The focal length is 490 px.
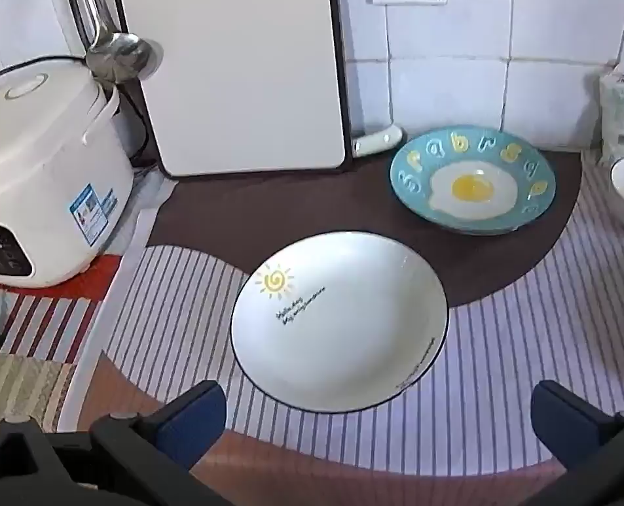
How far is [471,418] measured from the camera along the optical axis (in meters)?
0.37

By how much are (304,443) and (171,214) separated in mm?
356

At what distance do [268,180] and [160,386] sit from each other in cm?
29.7

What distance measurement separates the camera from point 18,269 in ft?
1.68

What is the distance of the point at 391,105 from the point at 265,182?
0.19 m

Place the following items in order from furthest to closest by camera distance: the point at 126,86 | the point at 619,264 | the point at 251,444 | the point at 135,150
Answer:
the point at 135,150
the point at 126,86
the point at 619,264
the point at 251,444

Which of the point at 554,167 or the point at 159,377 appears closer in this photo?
the point at 159,377

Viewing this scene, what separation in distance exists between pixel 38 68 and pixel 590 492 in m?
0.72

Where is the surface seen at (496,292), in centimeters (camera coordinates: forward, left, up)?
(44.8, -17.8, -3.8)

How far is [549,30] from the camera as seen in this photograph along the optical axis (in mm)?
482

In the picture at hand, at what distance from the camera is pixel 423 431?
0.37m

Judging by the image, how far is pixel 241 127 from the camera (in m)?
0.59

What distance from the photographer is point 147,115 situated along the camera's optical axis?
23.92 inches

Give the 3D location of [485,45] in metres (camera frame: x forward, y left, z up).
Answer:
(0.516, -0.198, 0.250)

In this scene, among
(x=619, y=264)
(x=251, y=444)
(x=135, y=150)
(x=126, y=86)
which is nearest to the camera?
(x=251, y=444)

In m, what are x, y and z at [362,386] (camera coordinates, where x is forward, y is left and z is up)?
(0.407, -0.042, -0.114)

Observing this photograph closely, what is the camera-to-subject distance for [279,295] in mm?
481

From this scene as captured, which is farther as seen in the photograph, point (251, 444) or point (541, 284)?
point (541, 284)

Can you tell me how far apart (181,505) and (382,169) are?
0.56 meters

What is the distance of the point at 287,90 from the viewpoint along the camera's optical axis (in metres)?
0.55

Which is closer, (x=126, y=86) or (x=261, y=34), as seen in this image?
(x=261, y=34)

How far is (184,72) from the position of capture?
560 millimetres

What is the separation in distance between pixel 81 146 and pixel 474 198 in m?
0.46
